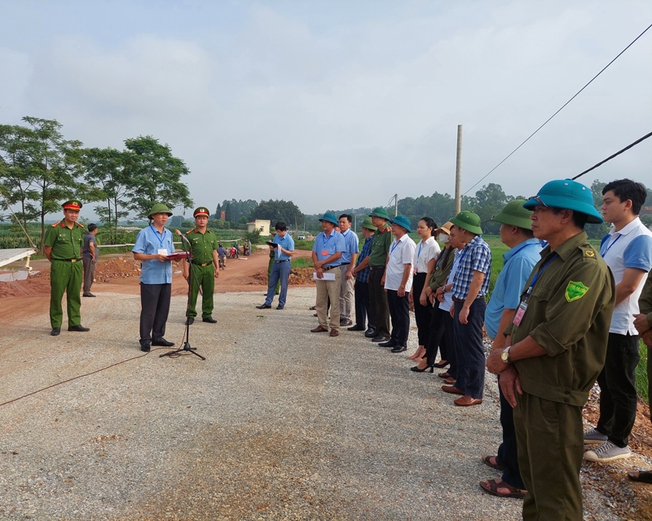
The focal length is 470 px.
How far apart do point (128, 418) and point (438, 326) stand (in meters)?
3.38

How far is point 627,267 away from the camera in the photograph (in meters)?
3.29

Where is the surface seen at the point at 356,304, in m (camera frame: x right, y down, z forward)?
(0.55, 0.79, 8.46)

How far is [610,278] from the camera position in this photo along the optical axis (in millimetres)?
2135

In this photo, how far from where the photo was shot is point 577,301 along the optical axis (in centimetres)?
203

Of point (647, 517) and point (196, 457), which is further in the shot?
point (196, 457)

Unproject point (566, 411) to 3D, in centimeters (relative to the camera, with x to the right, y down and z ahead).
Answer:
(109, 69, 212)

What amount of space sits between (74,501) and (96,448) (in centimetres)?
71

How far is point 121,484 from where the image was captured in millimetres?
2990

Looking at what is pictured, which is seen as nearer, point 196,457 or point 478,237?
point 196,457

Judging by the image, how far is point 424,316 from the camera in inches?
239

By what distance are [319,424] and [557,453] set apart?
227 centimetres

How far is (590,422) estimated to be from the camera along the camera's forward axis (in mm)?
4230

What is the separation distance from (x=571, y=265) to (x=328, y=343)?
17.5ft

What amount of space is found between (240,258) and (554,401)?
32011 millimetres

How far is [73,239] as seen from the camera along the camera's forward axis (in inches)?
284

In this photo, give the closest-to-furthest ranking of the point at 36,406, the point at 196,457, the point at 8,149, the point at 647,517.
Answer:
the point at 647,517 → the point at 196,457 → the point at 36,406 → the point at 8,149

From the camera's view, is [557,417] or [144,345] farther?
[144,345]

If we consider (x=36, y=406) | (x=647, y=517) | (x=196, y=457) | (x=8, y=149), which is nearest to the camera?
(x=647, y=517)

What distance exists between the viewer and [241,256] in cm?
3484

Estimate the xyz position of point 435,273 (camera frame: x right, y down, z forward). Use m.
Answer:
(1.30, 0.15, 5.52)

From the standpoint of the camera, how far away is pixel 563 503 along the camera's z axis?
2.09 meters

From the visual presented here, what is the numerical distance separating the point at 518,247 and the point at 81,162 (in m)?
31.3
